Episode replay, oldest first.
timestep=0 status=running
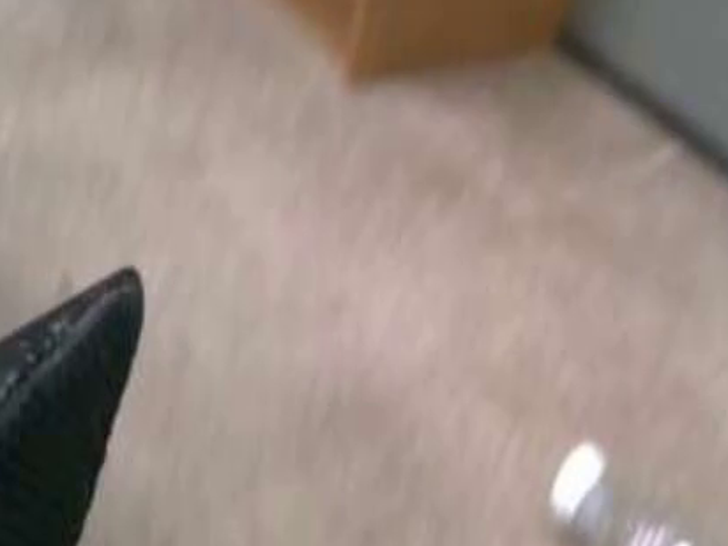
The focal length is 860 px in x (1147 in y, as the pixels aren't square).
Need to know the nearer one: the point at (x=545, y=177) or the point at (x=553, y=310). point at (x=553, y=310)
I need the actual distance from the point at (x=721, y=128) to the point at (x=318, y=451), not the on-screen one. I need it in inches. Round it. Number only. 25
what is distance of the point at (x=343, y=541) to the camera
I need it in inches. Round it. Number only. 19
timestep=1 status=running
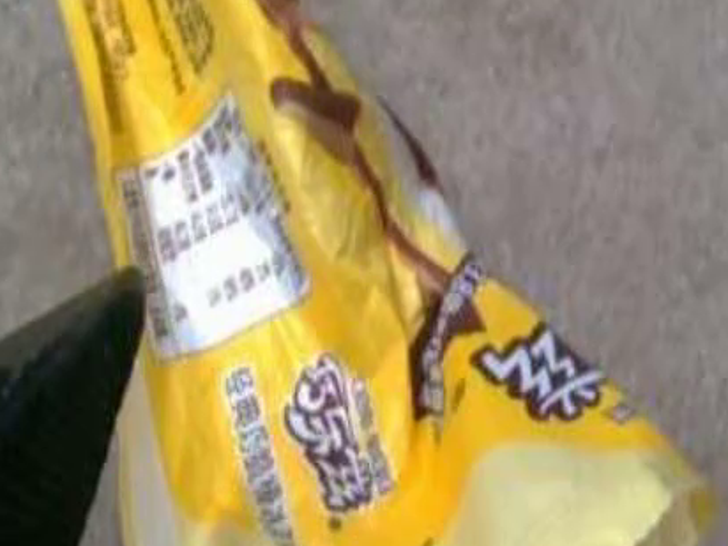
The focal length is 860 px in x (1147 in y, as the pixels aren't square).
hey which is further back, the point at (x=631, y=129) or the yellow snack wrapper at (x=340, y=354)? point at (x=631, y=129)
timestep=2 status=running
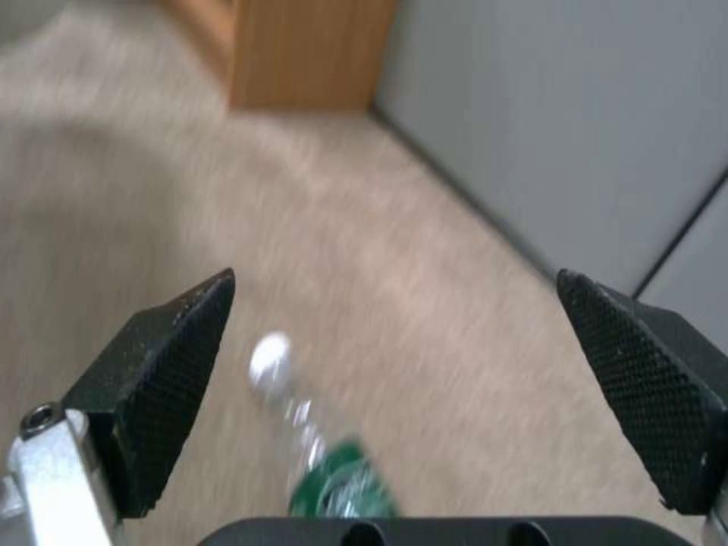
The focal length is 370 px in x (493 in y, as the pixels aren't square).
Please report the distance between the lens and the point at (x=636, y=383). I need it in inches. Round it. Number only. 3
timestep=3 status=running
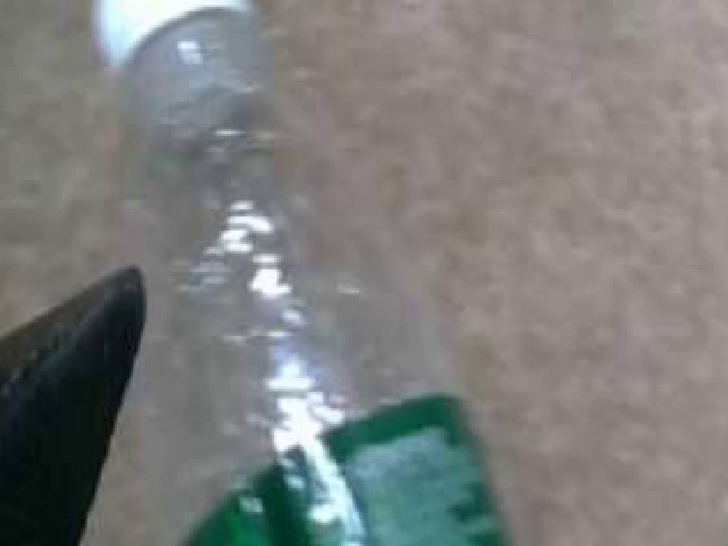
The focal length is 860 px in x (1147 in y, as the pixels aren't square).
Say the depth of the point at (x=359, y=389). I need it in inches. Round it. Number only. 6
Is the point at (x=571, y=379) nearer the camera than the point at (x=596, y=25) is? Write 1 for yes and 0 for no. 1
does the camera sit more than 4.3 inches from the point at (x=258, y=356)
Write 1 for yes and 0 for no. 1
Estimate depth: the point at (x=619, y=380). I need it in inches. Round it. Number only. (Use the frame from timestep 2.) 4
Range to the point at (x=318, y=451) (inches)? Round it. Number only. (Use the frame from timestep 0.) 21
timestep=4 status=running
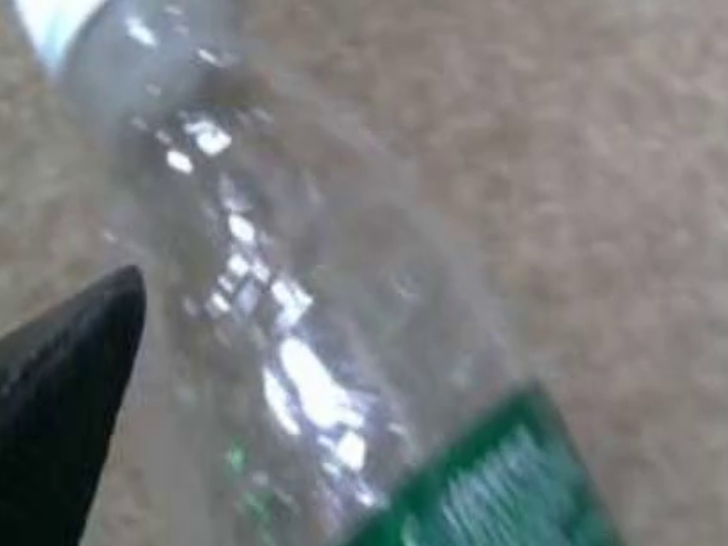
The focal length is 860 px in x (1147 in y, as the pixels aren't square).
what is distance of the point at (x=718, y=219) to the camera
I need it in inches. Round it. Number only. 8
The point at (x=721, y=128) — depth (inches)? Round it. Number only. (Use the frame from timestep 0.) 37
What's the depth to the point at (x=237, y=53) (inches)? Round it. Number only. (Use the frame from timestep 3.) 7
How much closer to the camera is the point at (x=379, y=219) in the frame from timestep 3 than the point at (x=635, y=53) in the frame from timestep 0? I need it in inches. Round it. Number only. 31
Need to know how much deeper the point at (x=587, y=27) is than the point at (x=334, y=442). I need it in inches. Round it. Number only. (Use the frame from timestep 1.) 5
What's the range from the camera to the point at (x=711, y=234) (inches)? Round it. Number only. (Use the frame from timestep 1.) 10
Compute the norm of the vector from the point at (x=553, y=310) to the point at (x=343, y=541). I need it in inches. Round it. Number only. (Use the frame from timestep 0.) 11
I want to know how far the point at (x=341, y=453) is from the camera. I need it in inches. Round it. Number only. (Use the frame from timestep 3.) 6
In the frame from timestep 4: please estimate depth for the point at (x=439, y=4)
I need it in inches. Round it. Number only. 8
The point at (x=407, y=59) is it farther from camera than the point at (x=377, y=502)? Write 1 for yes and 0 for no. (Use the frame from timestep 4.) 1
